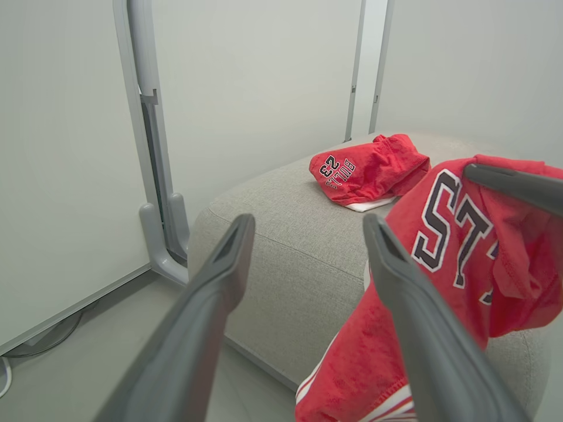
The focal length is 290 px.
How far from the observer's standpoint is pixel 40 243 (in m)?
0.573

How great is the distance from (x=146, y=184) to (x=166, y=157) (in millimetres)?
79

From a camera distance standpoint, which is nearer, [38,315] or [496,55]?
[38,315]

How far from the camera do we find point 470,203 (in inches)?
6.89

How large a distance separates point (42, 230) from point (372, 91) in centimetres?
132.6

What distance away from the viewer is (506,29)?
897mm

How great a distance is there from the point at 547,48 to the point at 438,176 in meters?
1.174

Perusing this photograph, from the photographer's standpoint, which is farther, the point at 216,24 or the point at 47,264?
the point at 216,24

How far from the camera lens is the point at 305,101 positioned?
3.628ft

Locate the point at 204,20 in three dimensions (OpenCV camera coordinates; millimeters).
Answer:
(-183, -455, 684)

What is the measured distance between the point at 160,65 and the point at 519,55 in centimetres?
117.6

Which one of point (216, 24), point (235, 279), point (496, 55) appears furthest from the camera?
point (496, 55)

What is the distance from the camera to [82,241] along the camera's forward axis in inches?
25.03

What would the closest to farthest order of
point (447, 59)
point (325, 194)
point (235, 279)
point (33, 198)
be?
point (235, 279)
point (325, 194)
point (33, 198)
point (447, 59)

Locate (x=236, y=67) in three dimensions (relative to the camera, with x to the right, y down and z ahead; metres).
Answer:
(-0.125, -0.402, 0.803)

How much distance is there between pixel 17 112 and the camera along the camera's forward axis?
0.489 m

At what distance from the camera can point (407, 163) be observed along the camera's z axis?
40.7 centimetres

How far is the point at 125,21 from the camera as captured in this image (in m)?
0.572

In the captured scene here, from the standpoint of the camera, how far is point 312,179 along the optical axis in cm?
54.7

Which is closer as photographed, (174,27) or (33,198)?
(33,198)

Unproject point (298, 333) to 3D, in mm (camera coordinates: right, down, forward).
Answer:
(25, 169, 398)

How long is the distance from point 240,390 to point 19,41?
69.8 centimetres

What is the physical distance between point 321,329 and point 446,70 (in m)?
1.201
